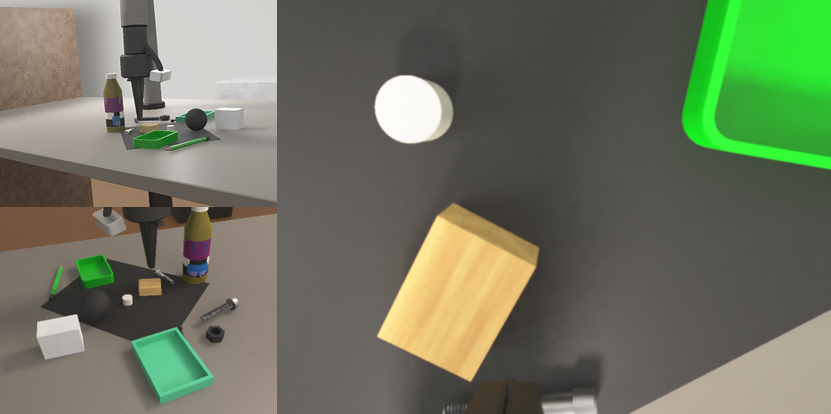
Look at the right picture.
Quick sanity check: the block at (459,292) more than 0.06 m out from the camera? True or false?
true
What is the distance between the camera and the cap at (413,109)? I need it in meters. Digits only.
0.118
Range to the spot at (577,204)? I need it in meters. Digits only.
0.137
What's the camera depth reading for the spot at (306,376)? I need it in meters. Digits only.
0.152
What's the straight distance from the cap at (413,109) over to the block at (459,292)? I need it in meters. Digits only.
0.055
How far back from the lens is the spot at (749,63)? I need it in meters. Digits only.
0.125
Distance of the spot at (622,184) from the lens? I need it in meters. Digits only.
0.136
